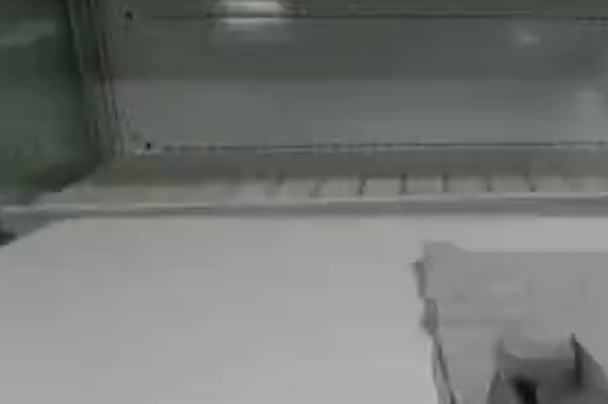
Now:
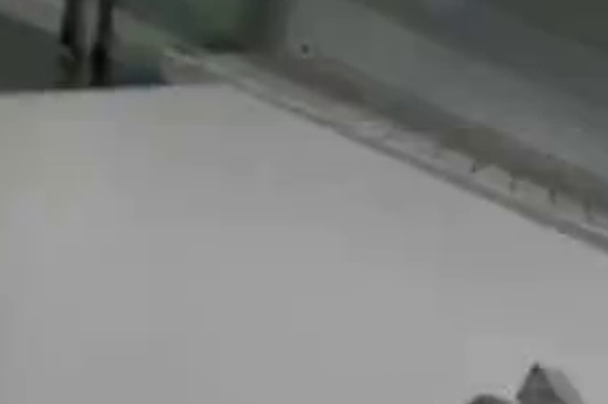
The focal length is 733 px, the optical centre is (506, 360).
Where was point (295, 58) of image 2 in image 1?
[140, 160]
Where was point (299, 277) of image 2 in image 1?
[200, 384]
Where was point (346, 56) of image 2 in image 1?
[189, 135]
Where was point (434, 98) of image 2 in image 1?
[293, 137]
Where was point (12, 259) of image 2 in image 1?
out of view
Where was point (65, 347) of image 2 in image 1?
out of view
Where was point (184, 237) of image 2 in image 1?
[58, 399]
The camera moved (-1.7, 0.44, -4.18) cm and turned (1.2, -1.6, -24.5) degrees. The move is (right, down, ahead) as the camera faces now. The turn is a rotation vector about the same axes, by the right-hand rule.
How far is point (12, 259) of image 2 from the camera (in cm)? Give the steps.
Same point in image 1: out of view, so can't triangulate
Depth ≈ 28.9 cm
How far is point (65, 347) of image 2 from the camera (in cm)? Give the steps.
Same point in image 1: out of view, so can't triangulate
Depth ≈ 25.6 cm
